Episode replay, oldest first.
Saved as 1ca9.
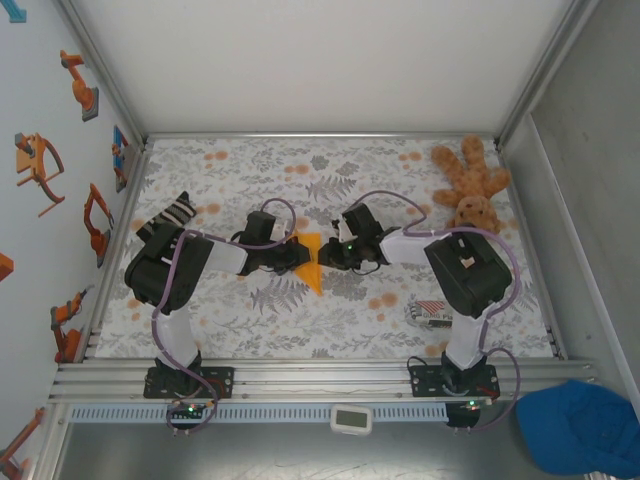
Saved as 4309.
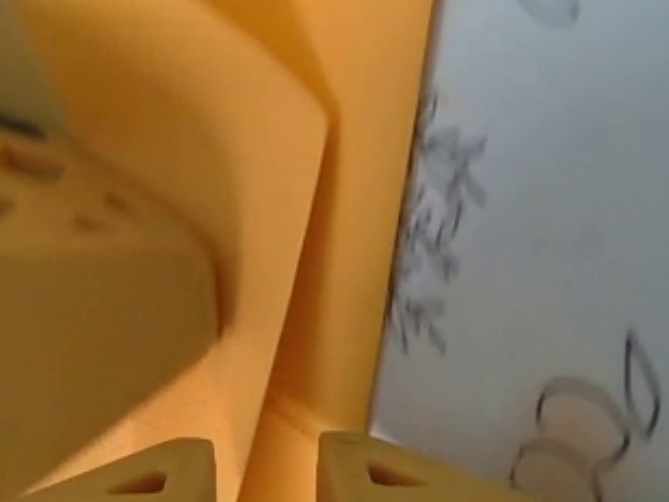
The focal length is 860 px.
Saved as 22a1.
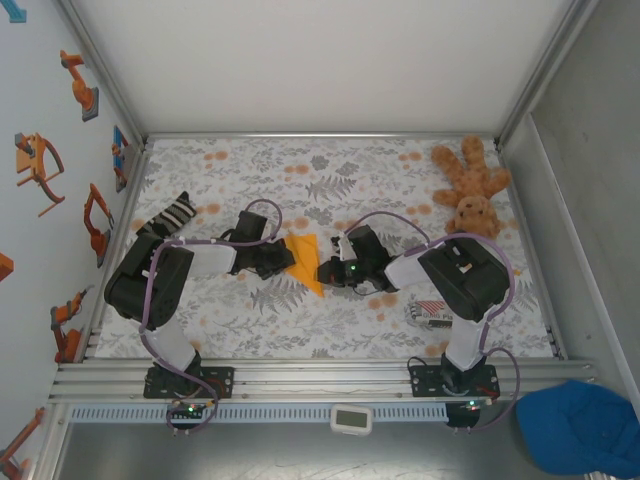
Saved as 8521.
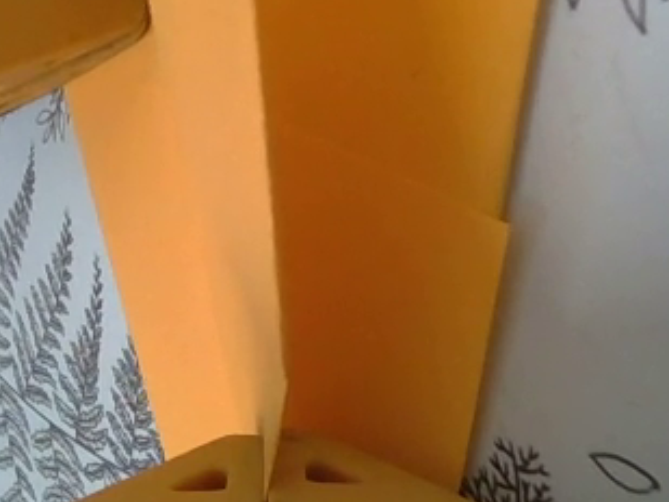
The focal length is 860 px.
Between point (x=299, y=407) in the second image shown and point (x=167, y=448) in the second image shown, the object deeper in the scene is point (x=299, y=407) in the second image shown.
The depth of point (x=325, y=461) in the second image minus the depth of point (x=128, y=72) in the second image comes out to -2 centimeters.
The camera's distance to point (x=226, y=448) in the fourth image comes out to 9 centimeters.
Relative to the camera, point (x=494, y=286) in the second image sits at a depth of 9 centimeters.
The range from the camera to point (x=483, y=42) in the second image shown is 8 centimeters.
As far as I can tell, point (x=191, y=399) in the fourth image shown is 12 centimeters from the camera.
